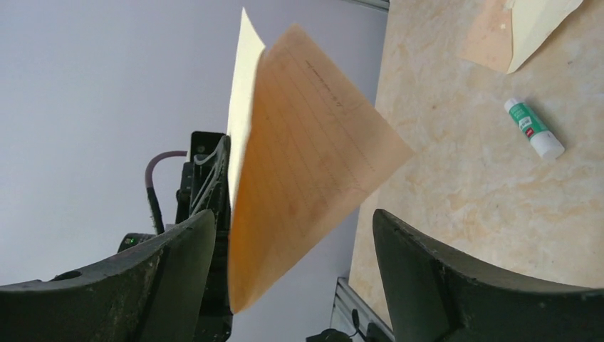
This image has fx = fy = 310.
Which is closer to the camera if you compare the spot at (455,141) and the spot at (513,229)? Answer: the spot at (513,229)
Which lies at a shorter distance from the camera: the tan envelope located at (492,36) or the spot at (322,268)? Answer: the tan envelope located at (492,36)
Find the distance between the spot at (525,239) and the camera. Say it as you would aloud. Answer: thirty-two centimetres
